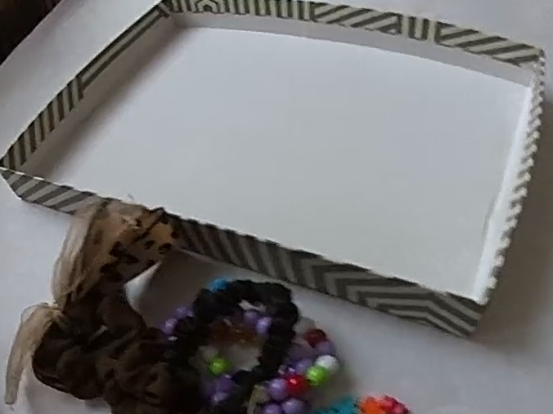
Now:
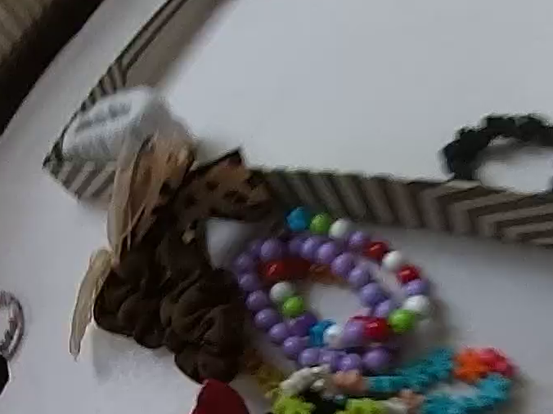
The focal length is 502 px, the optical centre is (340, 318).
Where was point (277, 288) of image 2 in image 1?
[204, 348]
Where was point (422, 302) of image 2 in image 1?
[331, 360]
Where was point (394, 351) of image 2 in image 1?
[307, 401]
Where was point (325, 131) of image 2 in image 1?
[236, 204]
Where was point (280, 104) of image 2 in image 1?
[193, 175]
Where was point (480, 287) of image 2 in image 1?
[376, 345]
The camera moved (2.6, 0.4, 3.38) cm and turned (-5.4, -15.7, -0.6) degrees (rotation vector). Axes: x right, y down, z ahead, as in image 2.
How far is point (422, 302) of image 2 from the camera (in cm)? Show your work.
Same point in image 1: (331, 360)
Lens distortion: small
Corrected for the turn = (331, 360) rotated by (5.4, 15.7, 0.6) degrees = (471, 314)
Disparity in x = 471 − 422 = 49 px
Pixels from centre = 471 − 340 = 131 px
Depth = (focal length × move right − pixels from centre × move ahead) ÷ disparity = (502 × 2.6 − 131 × 3.38) ÷ 49 = (1305.2 − 442.78) ÷ 49 = 862.42 ÷ 49 = 17.6 cm
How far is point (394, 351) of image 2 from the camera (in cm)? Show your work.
Same point in image 1: (307, 401)
Lens distortion: small
Corrected for the turn = (307, 401) rotated by (5.4, 15.7, 0.6) degrees = (445, 354)
Disparity in x = 445 − 394 = 51 px
Pixels from centre = 445 − 340 = 105 px
Depth = (focal length × move right − pixels from centre × move ahead) ÷ disparity = (502 × 2.6 − 105 × 3.38) ÷ 51 = (1305.2 − 354.9) ÷ 51 = 950.3 ÷ 51 = 18.6 cm
